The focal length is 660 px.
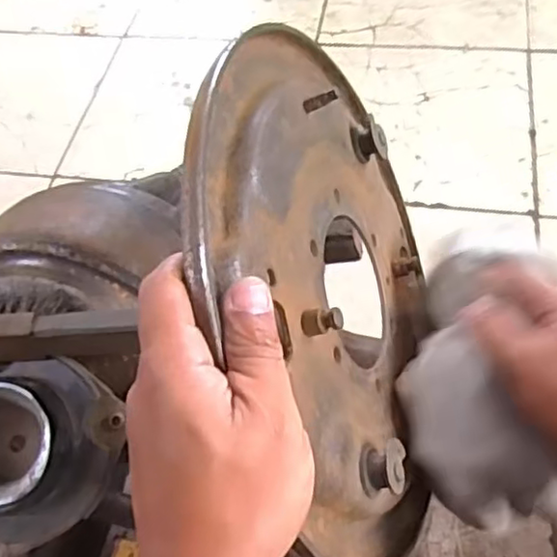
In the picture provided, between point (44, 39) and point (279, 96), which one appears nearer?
point (279, 96)

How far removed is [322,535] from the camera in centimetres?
31.6

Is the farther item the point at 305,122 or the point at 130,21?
the point at 130,21

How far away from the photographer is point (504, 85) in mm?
1142

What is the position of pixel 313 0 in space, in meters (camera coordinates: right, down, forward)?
(0.069, -0.556, 1.320)

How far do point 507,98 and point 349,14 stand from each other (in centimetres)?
35.0

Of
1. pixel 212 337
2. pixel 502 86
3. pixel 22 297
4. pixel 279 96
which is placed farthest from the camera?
pixel 502 86

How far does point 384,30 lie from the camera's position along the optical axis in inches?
49.09

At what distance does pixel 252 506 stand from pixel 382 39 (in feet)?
3.813

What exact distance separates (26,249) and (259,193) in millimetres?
269

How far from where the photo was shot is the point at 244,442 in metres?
0.225

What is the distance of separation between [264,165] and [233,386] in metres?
0.112

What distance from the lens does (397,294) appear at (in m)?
0.450

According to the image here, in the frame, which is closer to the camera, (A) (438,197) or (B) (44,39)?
(A) (438,197)

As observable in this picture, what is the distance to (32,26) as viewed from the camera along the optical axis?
128.2cm

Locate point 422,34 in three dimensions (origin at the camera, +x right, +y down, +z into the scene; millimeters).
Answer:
(269, -456, 1234)

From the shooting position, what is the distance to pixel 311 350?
1.040 feet

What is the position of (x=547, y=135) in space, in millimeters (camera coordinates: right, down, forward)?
(433, -230, 1064)

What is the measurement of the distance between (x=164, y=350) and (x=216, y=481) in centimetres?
5.0

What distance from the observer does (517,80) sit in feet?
3.742

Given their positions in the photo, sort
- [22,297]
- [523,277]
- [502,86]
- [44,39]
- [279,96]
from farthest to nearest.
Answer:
[44,39] > [502,86] > [22,297] > [523,277] > [279,96]

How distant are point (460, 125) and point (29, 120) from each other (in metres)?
0.747

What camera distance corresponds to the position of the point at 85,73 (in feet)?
3.880
